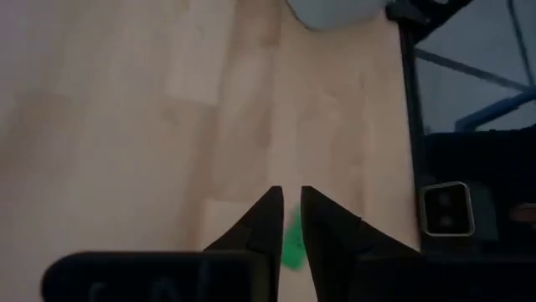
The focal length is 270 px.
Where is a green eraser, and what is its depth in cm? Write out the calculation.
Position in the image: (293, 255)
Edges: (293, 215), (293, 269)
Size in pixels = 269 - 215 = 54 px
Actual size ≈ 4.2 cm
Distance = focal length × actual size / size in pixels = 270 × 4.2 / 54 = 21.0 cm
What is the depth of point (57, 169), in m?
0.19
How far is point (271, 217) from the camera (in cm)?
7.6
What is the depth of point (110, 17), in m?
0.23
